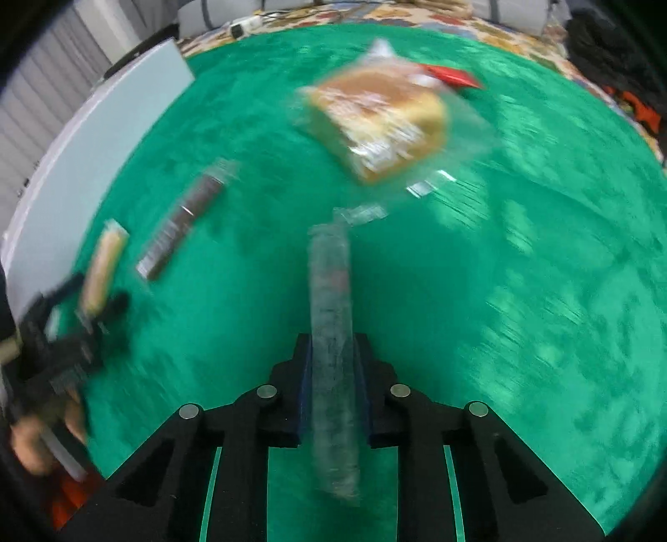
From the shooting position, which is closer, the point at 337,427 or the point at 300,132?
the point at 337,427

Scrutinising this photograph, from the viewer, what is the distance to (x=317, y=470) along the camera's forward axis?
0.101m

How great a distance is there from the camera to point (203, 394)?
0.124 meters

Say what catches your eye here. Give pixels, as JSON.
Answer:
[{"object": "clear-wrapped bar", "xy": [332, 317]}]

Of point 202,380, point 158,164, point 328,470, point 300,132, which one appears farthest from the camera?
point 158,164

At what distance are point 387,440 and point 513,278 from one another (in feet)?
0.368

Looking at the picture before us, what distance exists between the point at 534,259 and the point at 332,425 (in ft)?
0.468

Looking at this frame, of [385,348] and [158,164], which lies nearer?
[385,348]

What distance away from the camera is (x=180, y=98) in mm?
267

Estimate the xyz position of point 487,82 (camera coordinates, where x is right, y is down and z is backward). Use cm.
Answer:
(16.9, -20.8, -17.9)

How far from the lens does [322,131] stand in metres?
0.143

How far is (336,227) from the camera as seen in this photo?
0.427 feet

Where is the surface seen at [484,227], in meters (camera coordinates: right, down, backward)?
(0.091, -0.028, -0.130)

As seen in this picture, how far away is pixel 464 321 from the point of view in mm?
116

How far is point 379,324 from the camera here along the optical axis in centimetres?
12.3

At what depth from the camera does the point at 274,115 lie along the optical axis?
7.71 inches

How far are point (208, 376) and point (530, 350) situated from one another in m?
0.179
